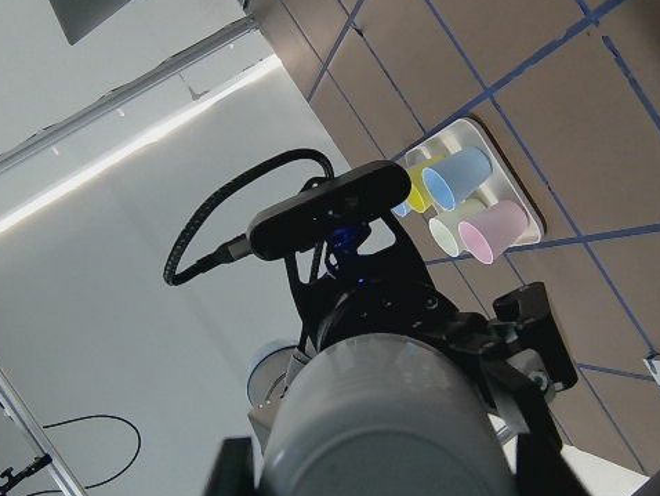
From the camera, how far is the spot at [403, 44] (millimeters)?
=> 976 millimeters.
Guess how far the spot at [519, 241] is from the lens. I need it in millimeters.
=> It's 1008 millimeters away.
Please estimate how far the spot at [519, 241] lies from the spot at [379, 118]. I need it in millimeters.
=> 392 millimeters or so.
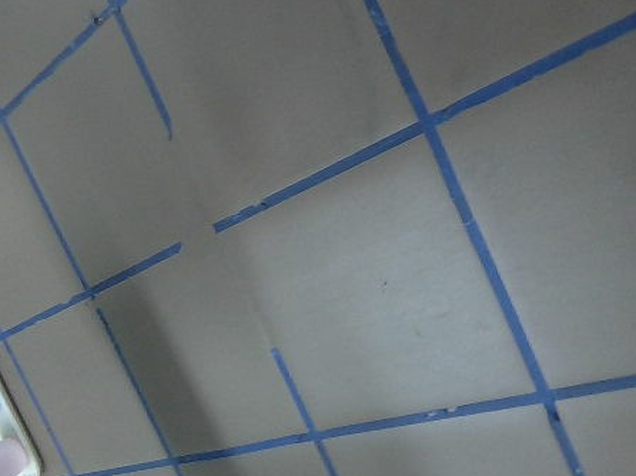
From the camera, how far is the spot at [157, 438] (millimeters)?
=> 818 millimeters.
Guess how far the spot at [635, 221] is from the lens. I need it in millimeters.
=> It's 469 millimeters away.
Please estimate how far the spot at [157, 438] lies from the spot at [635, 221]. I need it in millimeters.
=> 610 millimeters or so.
